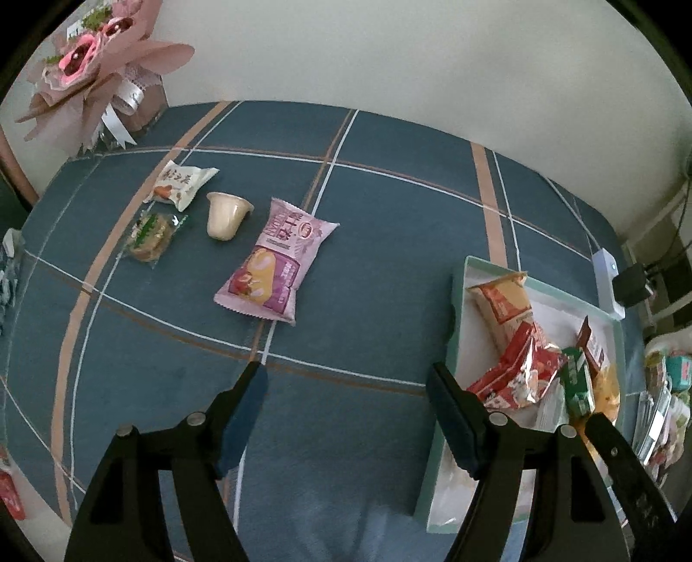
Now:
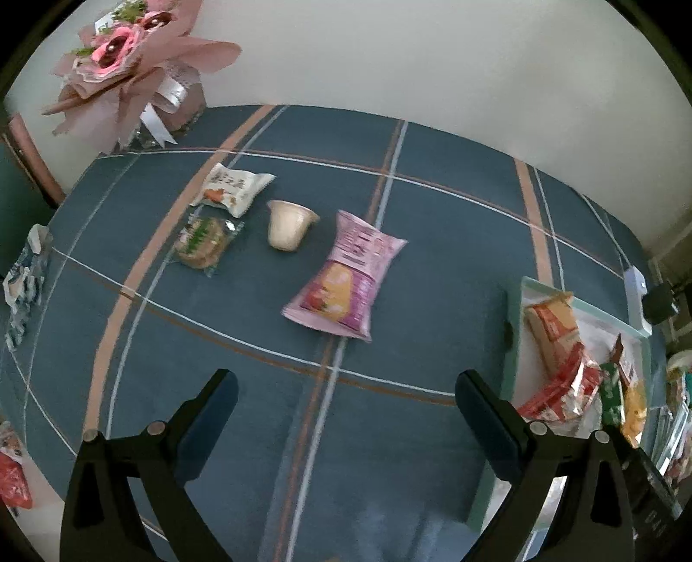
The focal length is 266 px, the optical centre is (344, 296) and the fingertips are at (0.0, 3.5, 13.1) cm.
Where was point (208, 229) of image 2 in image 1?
[154, 224]
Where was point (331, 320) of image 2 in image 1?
[257, 304]
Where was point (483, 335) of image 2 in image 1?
[423, 318]
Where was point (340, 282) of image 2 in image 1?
[263, 266]
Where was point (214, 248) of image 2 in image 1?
[158, 242]
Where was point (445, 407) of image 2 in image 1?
[380, 393]
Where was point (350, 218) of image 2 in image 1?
[281, 204]
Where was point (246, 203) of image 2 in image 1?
[190, 197]
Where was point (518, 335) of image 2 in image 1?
[460, 317]
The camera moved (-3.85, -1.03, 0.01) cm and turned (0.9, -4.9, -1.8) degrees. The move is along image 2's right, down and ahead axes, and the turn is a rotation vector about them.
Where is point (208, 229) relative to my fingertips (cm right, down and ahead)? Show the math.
Match in image 1: (154, 224)
Lens distortion: too large to triangulate
Depth by eye ≈ 22.5 cm
Right of the camera ≈ -13.0 cm
Down from the camera ≈ -6.4 cm
From the fingertips = (right, down, depth) - fingertips = (-13.0, -6.4, 22.5) - (0.0, 3.5, 13.1) = (-13.0, -9.9, 9.4) cm
Between the fingers? no
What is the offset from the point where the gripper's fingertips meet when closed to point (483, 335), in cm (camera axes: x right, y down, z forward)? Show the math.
Match in image 1: (423, 318)
Lens distortion: too large to triangulate
Depth by eye ≈ 21.5 cm
Right of the camera ≈ 12.5 cm
Down from the camera ≈ 3.5 cm
From the fingertips = (right, down, depth) - fingertips = (12.5, 3.5, 21.5) - (0.0, 3.5, 13.1) = (12.5, 0.0, 8.4) cm
Between the fingers? no
